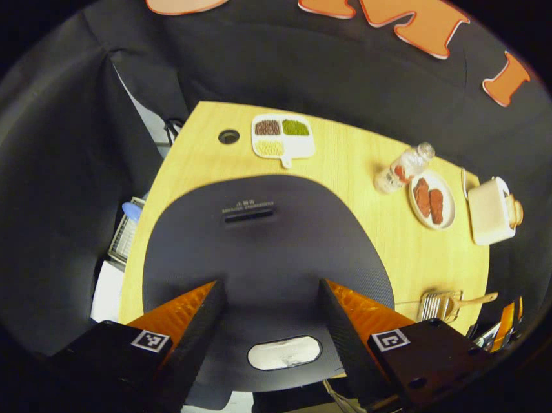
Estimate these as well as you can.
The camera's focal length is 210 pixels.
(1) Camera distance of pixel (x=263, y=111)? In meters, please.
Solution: 0.538
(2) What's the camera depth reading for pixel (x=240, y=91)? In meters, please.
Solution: 0.543
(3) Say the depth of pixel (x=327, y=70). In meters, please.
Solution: 0.402
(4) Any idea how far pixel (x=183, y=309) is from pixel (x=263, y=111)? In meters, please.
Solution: 0.578
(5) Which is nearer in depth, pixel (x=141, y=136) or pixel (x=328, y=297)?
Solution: pixel (x=328, y=297)
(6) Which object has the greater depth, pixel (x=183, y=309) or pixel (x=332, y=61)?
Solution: pixel (x=332, y=61)
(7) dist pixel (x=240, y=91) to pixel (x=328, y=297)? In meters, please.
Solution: 0.646
